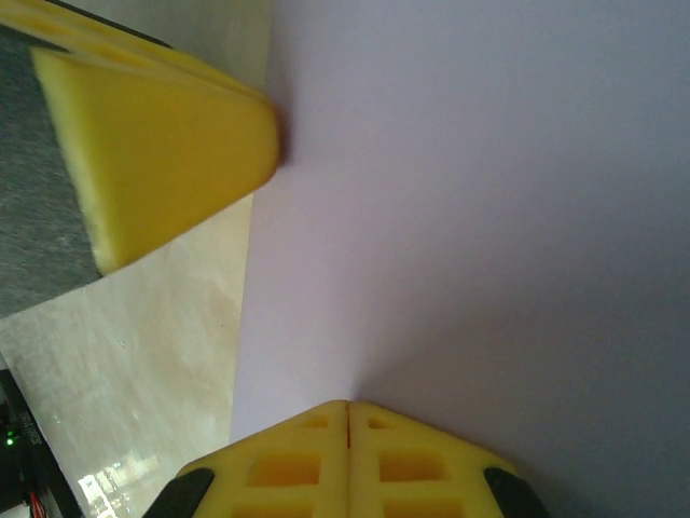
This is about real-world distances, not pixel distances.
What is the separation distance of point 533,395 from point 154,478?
0.595 ft

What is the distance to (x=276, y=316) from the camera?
0.353 ft

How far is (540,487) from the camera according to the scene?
68mm

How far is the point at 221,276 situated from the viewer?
12.2cm

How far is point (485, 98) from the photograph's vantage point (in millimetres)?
64

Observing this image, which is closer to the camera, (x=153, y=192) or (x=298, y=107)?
(x=153, y=192)

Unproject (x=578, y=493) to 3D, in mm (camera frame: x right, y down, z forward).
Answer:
(36, 35, 64)

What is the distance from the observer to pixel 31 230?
6.6 cm

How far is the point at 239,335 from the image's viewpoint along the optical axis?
4.73 inches

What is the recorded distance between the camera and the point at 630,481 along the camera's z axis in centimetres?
5.9

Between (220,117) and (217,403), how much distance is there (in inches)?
3.78

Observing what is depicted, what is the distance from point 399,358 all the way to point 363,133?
1.73 inches

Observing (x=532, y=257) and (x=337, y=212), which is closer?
(x=532, y=257)

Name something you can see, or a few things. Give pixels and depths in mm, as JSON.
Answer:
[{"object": "paper", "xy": [485, 194], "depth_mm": 66}]

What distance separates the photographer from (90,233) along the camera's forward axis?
6.7cm

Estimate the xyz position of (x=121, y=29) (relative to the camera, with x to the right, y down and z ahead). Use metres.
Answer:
(-0.049, -0.051, 0.092)

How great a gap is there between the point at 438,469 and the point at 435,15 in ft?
0.240
